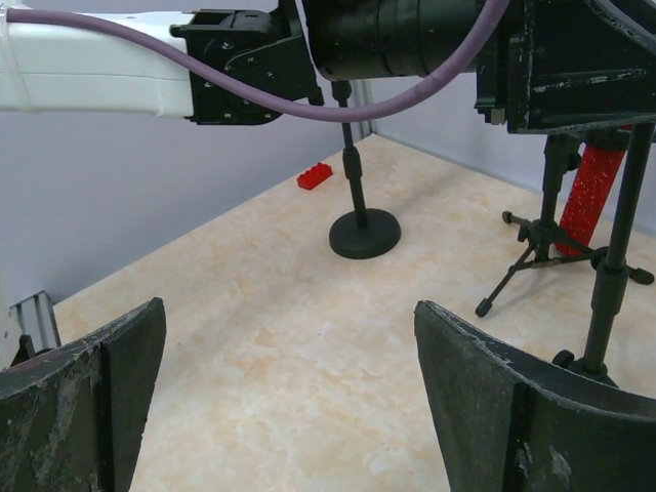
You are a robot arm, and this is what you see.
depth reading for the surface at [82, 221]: 0.728 meters.
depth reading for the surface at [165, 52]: 0.247 meters.
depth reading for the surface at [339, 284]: 0.622 meters.
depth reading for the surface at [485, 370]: 0.095 meters.
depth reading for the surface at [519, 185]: 0.742 meters.
